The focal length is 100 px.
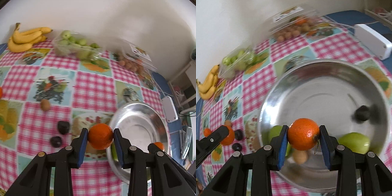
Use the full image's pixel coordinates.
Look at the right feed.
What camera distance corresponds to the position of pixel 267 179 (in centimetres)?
4.5

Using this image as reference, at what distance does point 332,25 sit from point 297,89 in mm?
279

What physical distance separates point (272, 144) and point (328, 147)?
47 mm

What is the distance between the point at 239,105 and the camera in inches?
11.03

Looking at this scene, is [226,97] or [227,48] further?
[227,48]

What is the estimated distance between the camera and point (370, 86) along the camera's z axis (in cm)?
13.9

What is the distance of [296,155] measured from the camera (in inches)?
5.76

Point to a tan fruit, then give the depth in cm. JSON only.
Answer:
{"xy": [301, 157], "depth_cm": 14.3}

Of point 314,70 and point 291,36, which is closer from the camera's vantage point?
point 314,70

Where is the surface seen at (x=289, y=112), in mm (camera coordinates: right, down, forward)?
(-8, 29, 205)

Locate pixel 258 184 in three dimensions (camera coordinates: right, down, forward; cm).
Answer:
(-2.1, 4.7, 4.0)

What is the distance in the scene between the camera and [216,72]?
417 mm

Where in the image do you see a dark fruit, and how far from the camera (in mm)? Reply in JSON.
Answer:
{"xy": [362, 115], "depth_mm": 133}

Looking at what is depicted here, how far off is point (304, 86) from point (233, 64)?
0.871ft

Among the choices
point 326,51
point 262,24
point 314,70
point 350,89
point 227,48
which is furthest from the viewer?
point 227,48

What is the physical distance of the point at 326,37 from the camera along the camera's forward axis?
0.26 meters

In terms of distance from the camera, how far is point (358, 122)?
147 millimetres

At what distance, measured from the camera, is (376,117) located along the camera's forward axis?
12.7 cm

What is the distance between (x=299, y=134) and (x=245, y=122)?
7.92 inches
